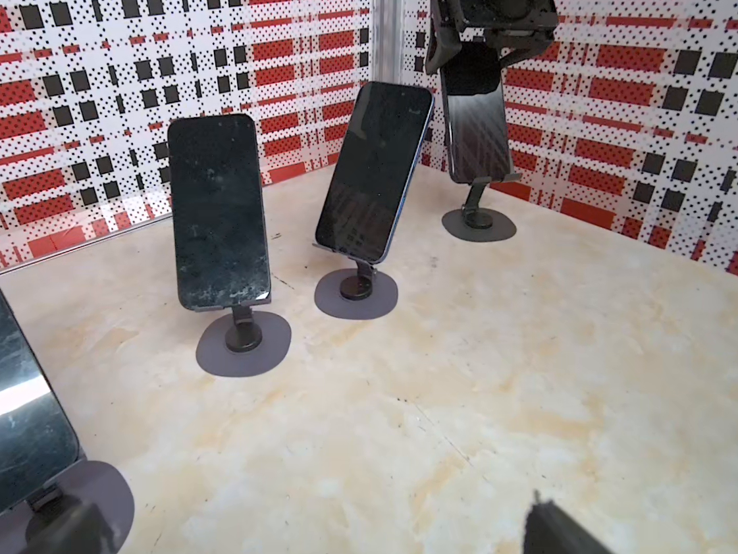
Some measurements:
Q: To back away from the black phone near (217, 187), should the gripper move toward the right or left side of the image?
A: right
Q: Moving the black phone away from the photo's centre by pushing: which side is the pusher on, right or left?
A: right
